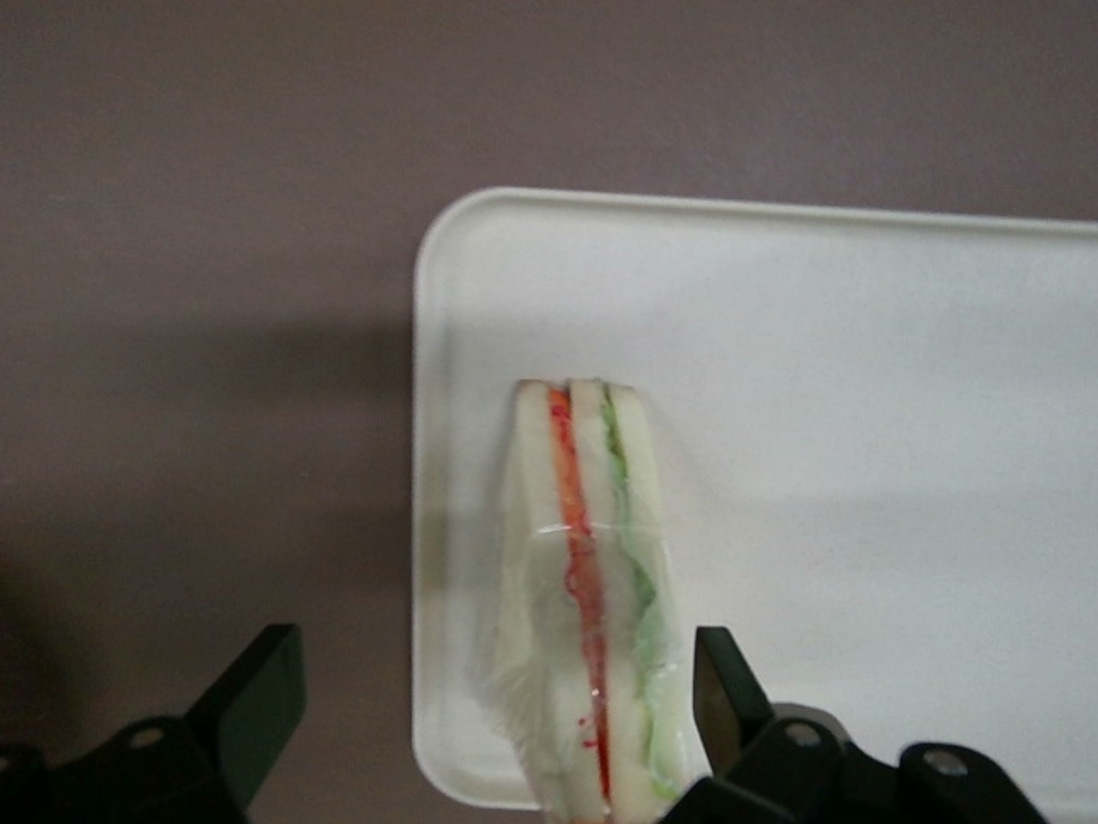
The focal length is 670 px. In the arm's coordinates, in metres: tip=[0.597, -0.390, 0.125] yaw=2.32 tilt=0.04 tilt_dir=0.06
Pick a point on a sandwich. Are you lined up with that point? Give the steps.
Sandwich: pixel (589, 687)
Spot straight below the gripper: (522, 531)
Offset right in the image ≈ 0.021 m
Offset up in the image ≈ -0.036 m
Image right, in the arm's axes = (cos(yaw), sin(yaw)) = (cos(2.32), sin(2.32)) = (-0.681, 0.732)
Image up, in the arm's axes = (-sin(yaw), cos(yaw)) = (-0.732, -0.681)
Move = offset right × image right + offset up × image up = 0.021 × (-0.681, 0.732) + (-0.036) × (-0.732, -0.681) = (0.012, 0.040) m
New position = tip + move = (0.597, -0.390) + (0.012, 0.040) = (0.609, -0.350) m
Length of the move = √(0.012² + 0.040²) = 0.042 m
Lined up (within 0.02 m)? 0.042 ≥ 0.02, so no
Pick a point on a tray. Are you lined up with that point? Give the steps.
Tray: pixel (867, 385)
Spot straight below the gripper: (522, 531)
Offset right in the image ≈ 0.136 m
Offset up in the image ≈ 0.043 m
Image right, in the arm's axes = (cos(yaw), sin(yaw)) = (cos(2.32), sin(2.32)) = (-0.681, 0.732)
Image up, in the arm's axes = (-sin(yaw), cos(yaw)) = (-0.732, -0.681)
Move = offset right × image right + offset up × image up = 0.136 × (-0.681, 0.732) + 0.043 × (-0.732, -0.681) = (-0.124, 0.070) m
New position = tip + move = (0.597, -0.390) + (-0.124, 0.070) = (0.473, -0.320) m
Length of the move = √((-0.124)² + 0.070²) = 0.142 m
Lined up (within 0.02 m)? 0.142 ≥ 0.02, so no
